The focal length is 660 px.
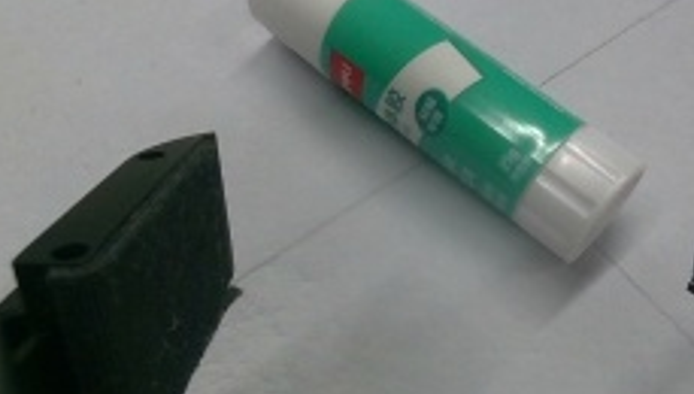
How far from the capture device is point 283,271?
14.1 cm

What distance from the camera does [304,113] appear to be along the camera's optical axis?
16.1 cm

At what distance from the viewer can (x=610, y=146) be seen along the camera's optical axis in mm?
124

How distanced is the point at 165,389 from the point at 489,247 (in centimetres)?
7.6

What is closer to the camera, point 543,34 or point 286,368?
point 286,368

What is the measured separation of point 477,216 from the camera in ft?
0.471

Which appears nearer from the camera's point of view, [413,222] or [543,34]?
[413,222]

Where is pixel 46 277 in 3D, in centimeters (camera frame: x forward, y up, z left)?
(7.3, -0.9, 3.2)

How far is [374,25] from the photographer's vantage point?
0.463ft

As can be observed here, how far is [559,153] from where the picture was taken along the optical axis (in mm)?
123

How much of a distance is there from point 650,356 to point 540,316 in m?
0.023

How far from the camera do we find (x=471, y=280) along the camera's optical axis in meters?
0.136

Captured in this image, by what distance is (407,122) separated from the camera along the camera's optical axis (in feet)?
0.459

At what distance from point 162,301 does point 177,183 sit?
16 mm

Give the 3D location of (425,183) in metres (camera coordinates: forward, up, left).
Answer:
(0.149, 0.003, -0.018)

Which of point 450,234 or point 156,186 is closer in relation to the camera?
point 156,186

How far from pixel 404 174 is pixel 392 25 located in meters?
0.033

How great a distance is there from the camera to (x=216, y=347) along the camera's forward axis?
0.134 metres

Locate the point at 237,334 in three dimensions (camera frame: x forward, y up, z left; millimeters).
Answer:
(134, -28, 22)

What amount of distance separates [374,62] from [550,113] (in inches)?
1.51

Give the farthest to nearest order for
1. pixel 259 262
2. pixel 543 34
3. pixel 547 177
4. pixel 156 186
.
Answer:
pixel 543 34 > pixel 259 262 > pixel 547 177 > pixel 156 186

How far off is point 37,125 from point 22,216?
0.024 meters

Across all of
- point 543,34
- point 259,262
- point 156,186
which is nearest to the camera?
point 156,186
